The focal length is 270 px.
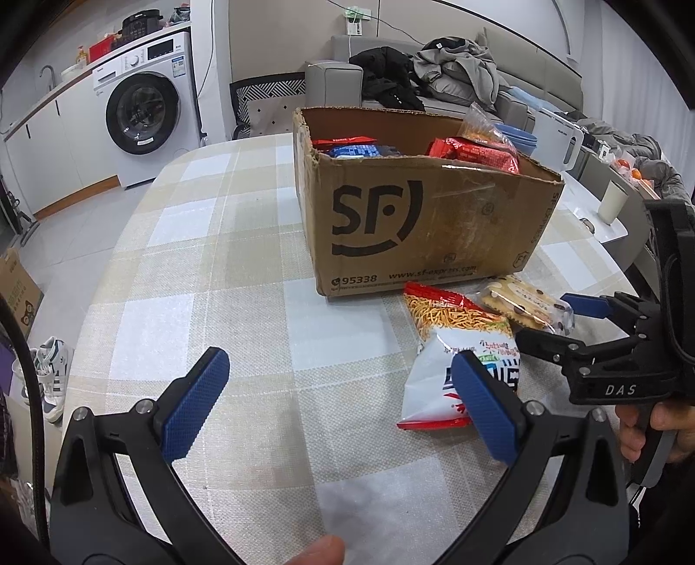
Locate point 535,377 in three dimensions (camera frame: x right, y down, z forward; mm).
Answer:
(171, 89, 180)

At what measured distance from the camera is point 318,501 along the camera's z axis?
11.7 centimetres

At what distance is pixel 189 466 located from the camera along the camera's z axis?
0.396ft

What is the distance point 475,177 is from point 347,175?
0.093m

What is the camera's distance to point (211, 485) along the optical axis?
0.373 feet

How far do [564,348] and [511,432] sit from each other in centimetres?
13.6

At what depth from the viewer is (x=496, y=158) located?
0.198 m

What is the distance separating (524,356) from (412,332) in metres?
0.114

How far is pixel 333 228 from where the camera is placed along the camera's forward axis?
7.10 inches

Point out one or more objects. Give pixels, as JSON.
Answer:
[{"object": "washing machine", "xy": [143, 108]}, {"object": "brown SF cardboard box", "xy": [417, 230]}]

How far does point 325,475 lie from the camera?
0.129m

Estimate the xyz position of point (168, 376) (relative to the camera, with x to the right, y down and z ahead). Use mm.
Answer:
(-133, 76, 163)

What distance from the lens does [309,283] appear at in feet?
0.766

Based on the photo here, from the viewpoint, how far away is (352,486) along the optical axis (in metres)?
0.125

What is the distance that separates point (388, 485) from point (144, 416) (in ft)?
0.458

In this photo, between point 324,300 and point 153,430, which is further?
point 324,300
